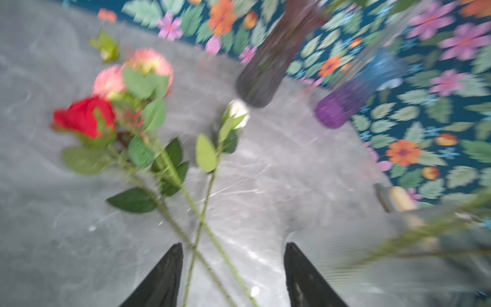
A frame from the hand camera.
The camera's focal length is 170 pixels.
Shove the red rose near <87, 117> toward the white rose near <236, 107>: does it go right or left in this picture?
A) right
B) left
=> A
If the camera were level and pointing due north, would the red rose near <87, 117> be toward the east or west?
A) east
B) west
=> B
